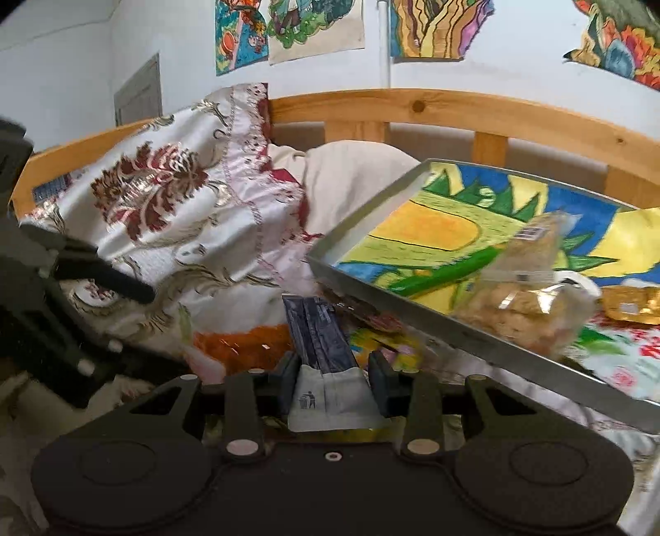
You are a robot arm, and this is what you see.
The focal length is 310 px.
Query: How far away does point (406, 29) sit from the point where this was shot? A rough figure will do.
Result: I'd estimate 14 in.
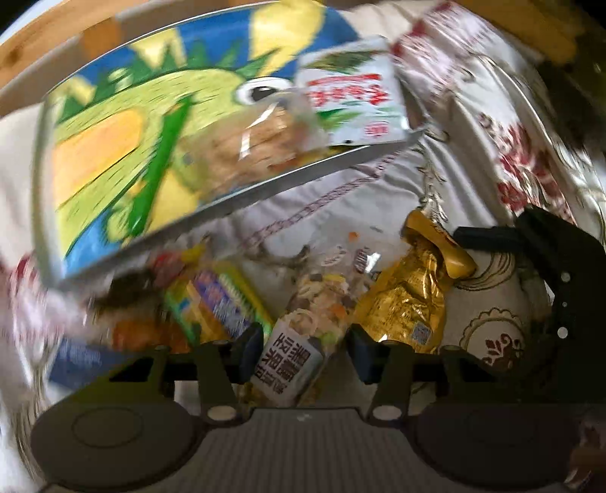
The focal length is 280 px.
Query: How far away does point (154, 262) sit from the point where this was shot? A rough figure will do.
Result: I'd estimate 7 in.
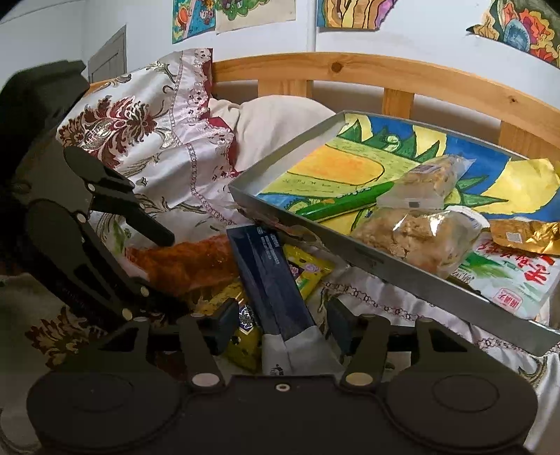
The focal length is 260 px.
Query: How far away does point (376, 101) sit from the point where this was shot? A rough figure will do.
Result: I'd estimate 14 in.
